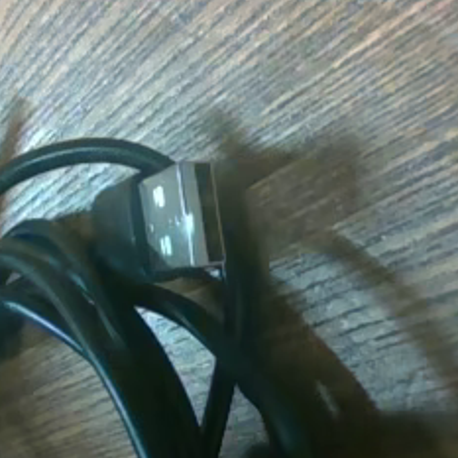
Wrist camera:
**How far is the smaller connector located at (156, 211) from me, looking through this camera (centimeters)? No need to be exact. Return JSON.**
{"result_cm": 9}

**Is the breadth of the smaller connector located at (156, 211) smaller than 3.4 cm? Return JSON.**
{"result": true}

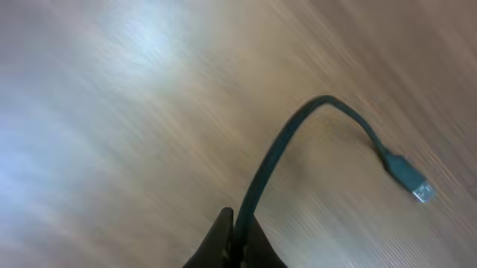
**How far is the smaller connector located at (401, 170) from me, looking through this camera (centimeters)? No need to be exact. Return JSON.**
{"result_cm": 17}

